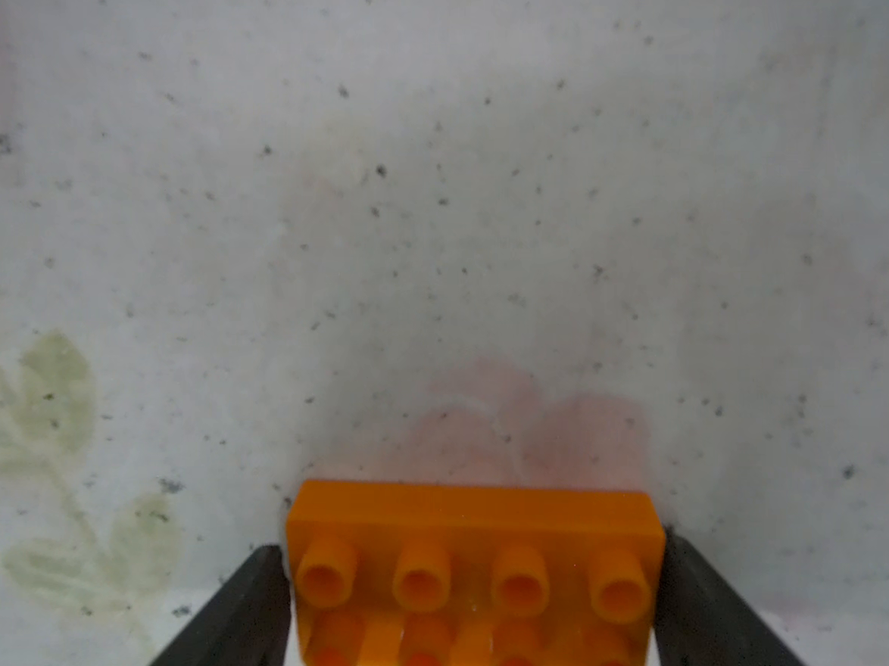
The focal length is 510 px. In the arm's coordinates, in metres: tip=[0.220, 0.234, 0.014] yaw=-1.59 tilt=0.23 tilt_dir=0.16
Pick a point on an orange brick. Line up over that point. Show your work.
Orange brick: pixel (475, 512)
Going straight down, the gripper lands at: (467, 571)
Offset right in the image ≈ 0.001 m
Offset up in the image ≈ 0.014 m
Image right, in the arm's axes = (cos(yaw), sin(yaw)) = (cos(-1.59), sin(-1.59)) = (-0.019, -1.000)
Image up, in the arm's axes = (-sin(yaw), cos(yaw)) = (1.000, -0.019)
Move = offset right × image right + offset up × image up = 0.001 × (-0.019, -1.000) + 0.014 × (1.000, -0.019) = (0.014, -0.001) m
Goal = tip + move = (0.220, 0.234) + (0.014, -0.001) = (0.234, 0.233) m
Distance to move = √(0.014² + (-0.001)²) = 0.014 m
Lined up already (within 0.02 m)? 0.014 < 0.02, so yes
